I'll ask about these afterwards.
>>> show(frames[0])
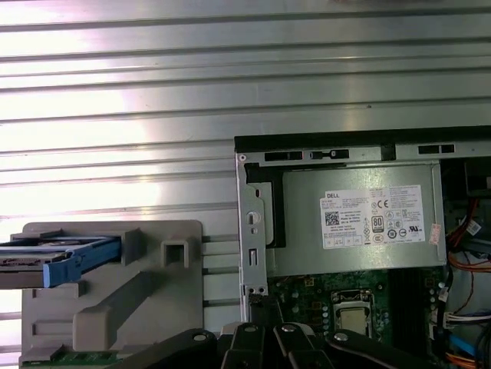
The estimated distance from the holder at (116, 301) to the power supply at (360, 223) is 21 cm.
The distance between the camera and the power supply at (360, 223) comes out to 22 cm.
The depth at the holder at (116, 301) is 26 cm.
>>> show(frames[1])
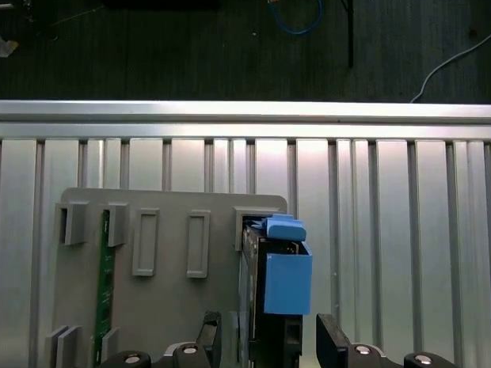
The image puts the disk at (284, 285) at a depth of 14 cm.
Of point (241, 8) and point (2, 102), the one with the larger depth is point (241, 8).
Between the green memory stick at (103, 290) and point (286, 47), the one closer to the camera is the green memory stick at (103, 290).
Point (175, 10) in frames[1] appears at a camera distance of 115 cm.
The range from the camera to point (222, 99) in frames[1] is 112 cm.
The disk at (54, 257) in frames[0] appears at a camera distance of 22 cm.
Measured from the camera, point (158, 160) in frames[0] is 38 cm away.
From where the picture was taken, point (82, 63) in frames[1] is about 112 cm away.
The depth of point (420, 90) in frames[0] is 39 cm.
